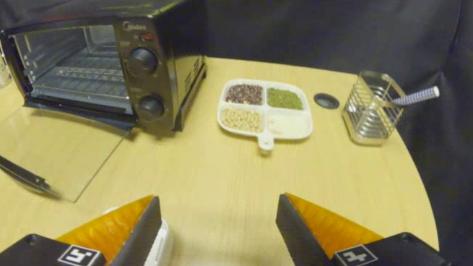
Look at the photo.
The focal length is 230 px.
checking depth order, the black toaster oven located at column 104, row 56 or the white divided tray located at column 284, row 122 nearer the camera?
white divided tray
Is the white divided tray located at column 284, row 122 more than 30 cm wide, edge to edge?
nope
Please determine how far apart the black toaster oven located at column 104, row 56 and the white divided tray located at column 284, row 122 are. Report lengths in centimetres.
42.0
